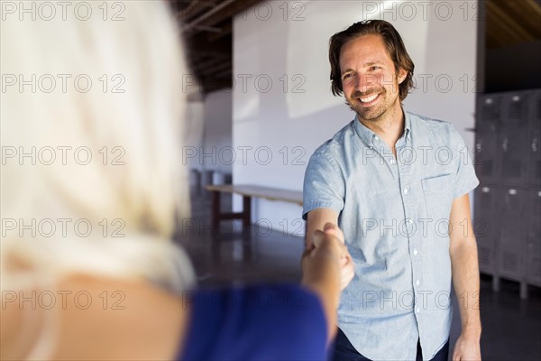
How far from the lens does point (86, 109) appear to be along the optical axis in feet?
1.74

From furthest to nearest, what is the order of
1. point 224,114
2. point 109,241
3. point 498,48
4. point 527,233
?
point 224,114 > point 498,48 > point 527,233 > point 109,241

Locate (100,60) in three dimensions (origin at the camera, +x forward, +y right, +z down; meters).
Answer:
(0.55, -0.19, -0.13)

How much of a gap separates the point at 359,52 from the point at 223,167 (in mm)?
16135

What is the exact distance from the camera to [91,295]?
0.48 m

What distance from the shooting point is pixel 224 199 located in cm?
1253

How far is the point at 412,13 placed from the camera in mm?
5660

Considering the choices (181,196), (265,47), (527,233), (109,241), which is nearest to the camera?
(109,241)

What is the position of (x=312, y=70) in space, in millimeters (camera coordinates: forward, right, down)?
(7316, 608, -1589)

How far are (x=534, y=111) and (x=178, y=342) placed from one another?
4946mm

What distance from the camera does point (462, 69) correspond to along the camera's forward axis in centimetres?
523

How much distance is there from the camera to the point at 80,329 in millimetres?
455

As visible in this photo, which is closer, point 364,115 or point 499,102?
point 364,115

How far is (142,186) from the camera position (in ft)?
1.88

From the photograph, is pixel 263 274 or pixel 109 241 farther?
pixel 263 274

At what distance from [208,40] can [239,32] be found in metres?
2.40

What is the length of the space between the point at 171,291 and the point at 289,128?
7.37 m

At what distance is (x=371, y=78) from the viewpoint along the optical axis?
1.66 m

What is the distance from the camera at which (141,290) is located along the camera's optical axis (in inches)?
19.5

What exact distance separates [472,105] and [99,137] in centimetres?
520

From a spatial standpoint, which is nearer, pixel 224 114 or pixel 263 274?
pixel 263 274

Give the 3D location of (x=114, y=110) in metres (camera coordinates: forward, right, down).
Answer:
(0.55, -0.17, -0.08)

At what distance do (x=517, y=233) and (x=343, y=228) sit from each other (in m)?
3.91
